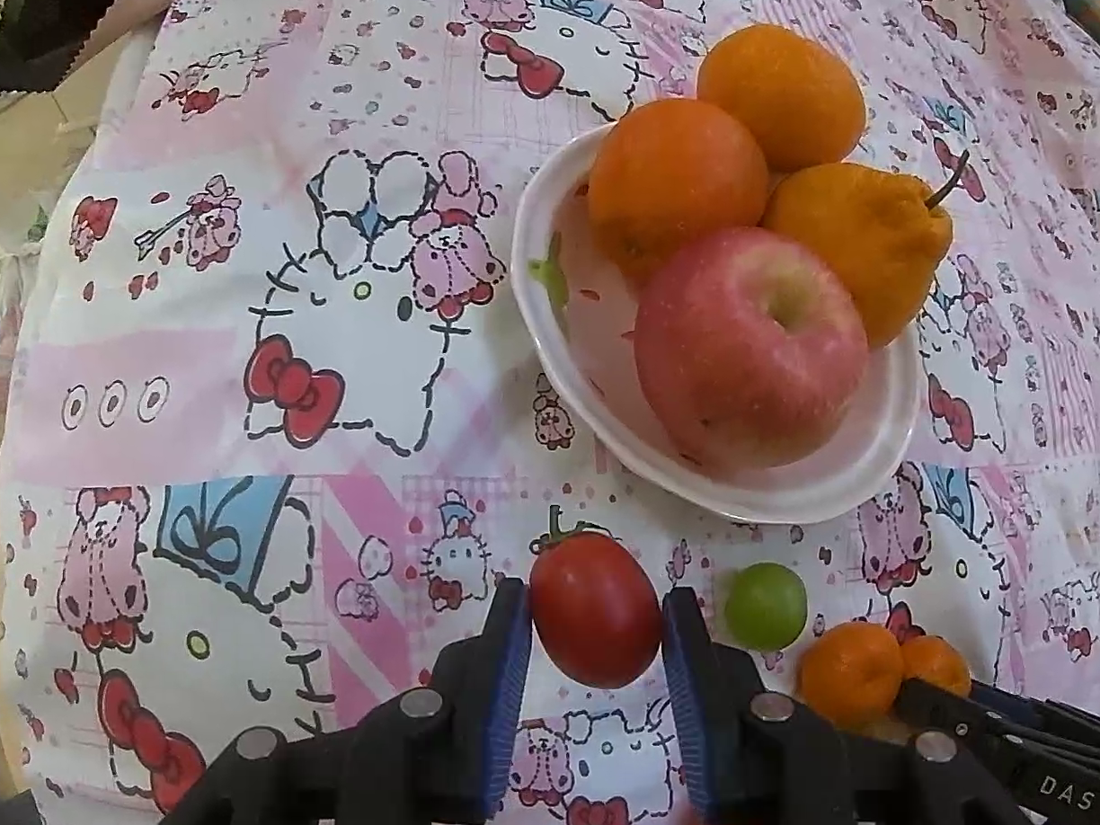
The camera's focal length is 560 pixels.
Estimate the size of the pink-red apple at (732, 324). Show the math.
Real span ~ 7.6 cm
Edges: (685, 244), (810, 453)
Span in pixels = sqrt((810 - 685)**2 + (453 - 244)**2) = 244 px
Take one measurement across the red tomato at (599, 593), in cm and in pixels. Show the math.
Real span ~ 3.3 cm
Edges: (560, 671), (623, 547)
Span in pixels = sqrt((623 - 560)**2 + (671 - 547)**2) = 139 px
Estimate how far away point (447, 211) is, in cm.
20.5
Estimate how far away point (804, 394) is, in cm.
15.3
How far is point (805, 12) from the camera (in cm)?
32.7
